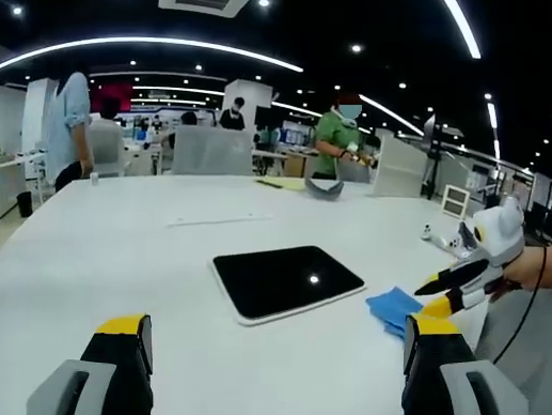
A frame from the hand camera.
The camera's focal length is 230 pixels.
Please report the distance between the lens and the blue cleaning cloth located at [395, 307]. 29.5 cm
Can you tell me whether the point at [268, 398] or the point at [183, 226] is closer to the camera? the point at [268, 398]
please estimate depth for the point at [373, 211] 90.1 cm
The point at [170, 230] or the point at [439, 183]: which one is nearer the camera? the point at [170, 230]
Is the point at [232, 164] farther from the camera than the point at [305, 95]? no
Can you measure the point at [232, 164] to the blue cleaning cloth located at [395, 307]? 111.3 cm
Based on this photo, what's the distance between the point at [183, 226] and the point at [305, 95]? 649.2 cm
